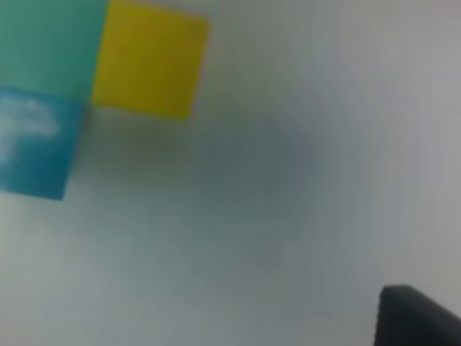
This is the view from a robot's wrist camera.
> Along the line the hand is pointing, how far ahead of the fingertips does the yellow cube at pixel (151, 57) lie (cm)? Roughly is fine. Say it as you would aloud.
fourteen centimetres
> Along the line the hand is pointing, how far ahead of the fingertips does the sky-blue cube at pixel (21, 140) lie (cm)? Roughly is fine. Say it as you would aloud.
twelve centimetres
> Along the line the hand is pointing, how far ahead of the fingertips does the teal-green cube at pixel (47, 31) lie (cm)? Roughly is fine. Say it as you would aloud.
fourteen centimetres
